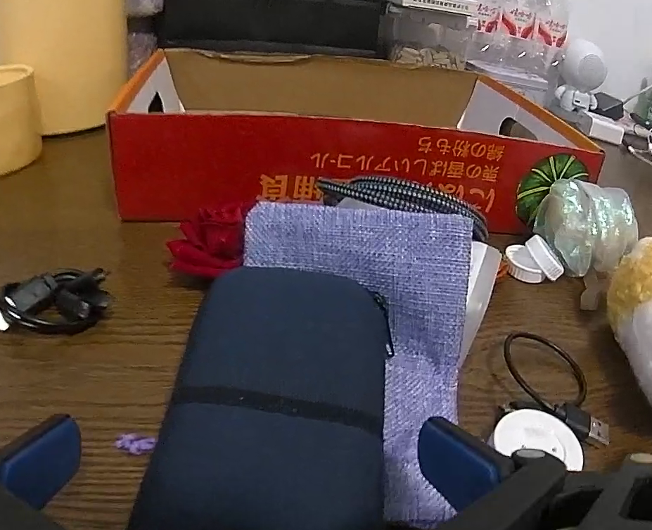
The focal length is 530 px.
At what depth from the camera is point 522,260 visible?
306mm

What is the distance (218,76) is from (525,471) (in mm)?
469

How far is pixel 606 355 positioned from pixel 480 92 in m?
0.340

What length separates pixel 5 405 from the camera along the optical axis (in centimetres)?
17.8

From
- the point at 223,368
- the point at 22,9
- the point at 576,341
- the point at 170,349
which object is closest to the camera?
the point at 223,368

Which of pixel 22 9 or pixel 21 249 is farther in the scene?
pixel 22 9

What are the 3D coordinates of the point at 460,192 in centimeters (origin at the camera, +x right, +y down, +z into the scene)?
(8.7, -4.7, 32.9)

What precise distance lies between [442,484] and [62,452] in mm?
98

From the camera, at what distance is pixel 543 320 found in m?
0.273

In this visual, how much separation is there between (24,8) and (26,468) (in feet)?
1.422

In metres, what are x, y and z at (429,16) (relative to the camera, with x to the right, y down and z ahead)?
(0.131, -0.296, 0.569)

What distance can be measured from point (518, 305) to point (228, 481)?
20.3 cm

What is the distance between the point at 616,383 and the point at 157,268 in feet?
0.823

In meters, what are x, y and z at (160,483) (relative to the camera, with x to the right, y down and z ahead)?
(-0.046, 0.062, 0.133)

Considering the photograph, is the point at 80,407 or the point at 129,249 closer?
the point at 80,407

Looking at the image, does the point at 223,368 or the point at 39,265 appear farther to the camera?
the point at 39,265

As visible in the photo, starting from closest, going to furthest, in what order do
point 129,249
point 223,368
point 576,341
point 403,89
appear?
point 223,368, point 576,341, point 129,249, point 403,89

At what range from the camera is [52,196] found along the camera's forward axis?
0.335m

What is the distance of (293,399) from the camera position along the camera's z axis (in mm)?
159

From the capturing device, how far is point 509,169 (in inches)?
12.76

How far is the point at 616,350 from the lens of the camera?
0.847 feet

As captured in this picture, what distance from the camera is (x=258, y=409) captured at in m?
0.154

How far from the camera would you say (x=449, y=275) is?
207mm
